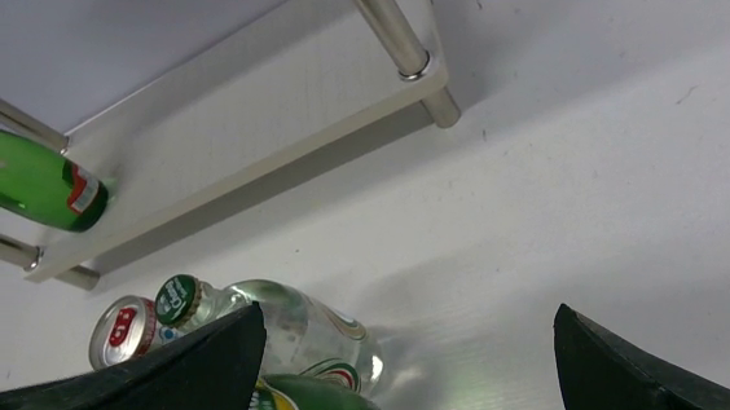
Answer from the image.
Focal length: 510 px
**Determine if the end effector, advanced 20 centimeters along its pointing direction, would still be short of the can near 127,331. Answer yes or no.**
no

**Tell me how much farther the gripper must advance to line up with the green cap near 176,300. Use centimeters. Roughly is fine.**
6 centimeters from the fingertips.

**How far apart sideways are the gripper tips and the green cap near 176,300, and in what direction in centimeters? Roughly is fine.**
It's 12 centimeters to the left.

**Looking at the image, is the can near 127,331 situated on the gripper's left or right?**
Going by the photo, left.

